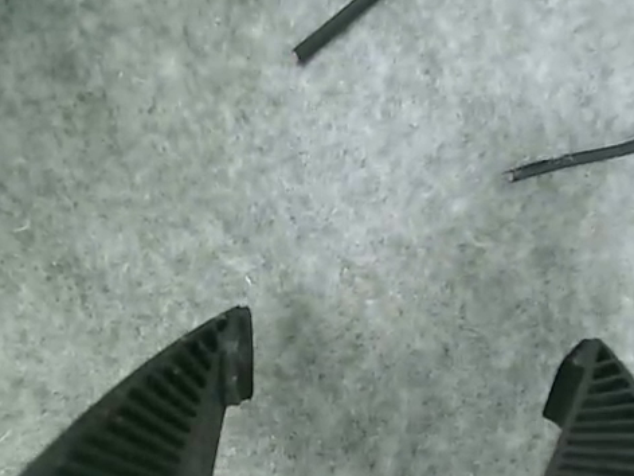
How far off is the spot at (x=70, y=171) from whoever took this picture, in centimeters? 14.8 centimeters
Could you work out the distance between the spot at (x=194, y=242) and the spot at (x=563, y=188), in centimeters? 10.4 centimeters
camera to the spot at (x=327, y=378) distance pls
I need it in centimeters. 16.7 centimeters
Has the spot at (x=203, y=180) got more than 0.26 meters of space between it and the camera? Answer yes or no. No
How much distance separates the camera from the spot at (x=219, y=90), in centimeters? 15.4 centimeters
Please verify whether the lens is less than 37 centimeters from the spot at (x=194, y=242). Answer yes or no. Yes
